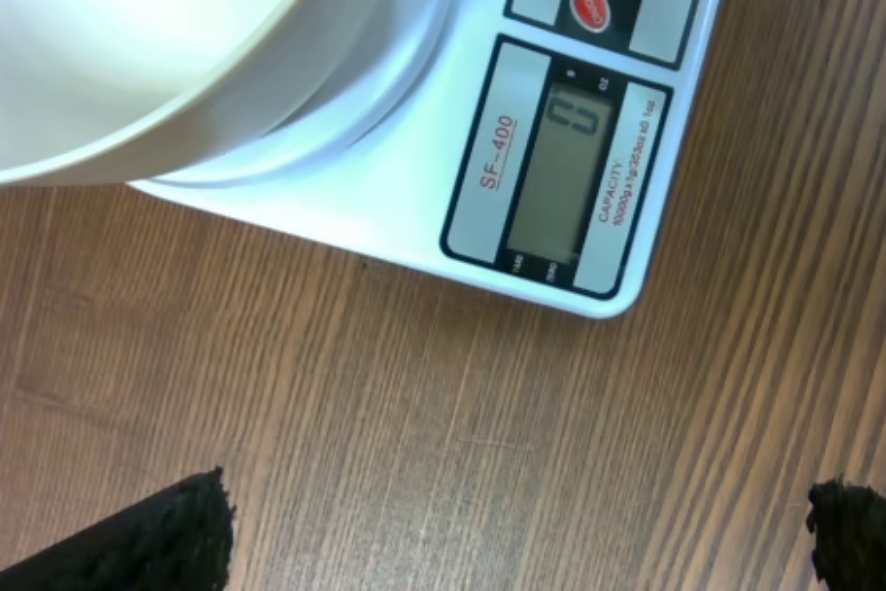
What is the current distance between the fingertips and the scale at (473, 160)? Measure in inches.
Approximately 5 in.

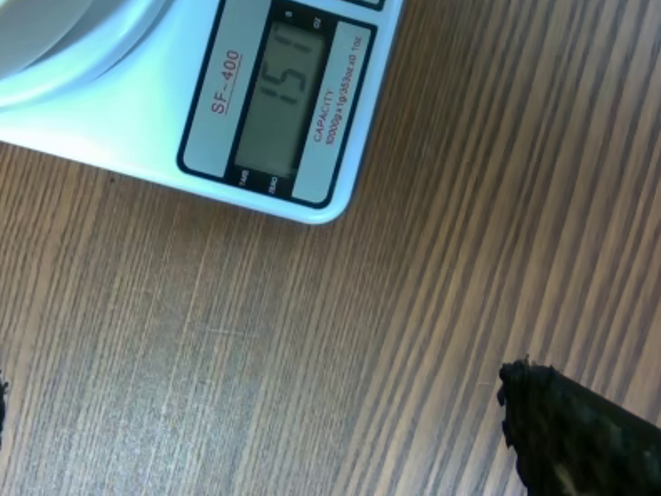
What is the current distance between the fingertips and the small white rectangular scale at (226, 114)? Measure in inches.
Approximately 4 in.

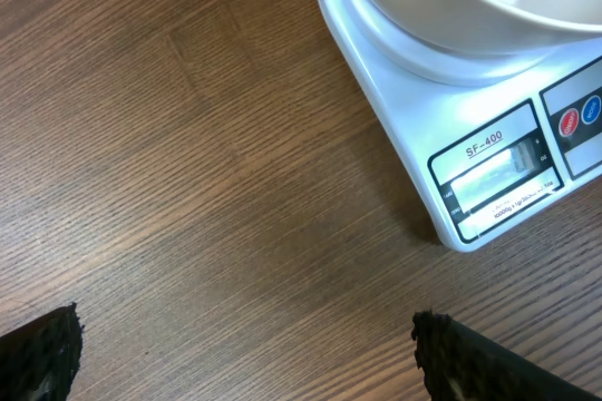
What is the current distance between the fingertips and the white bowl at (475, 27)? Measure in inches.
Approximately 5 in.

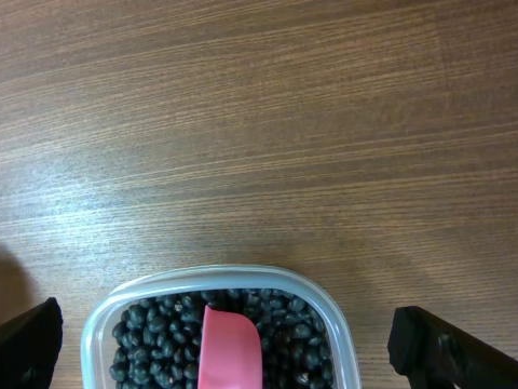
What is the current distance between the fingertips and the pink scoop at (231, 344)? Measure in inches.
Approximately 4 in.

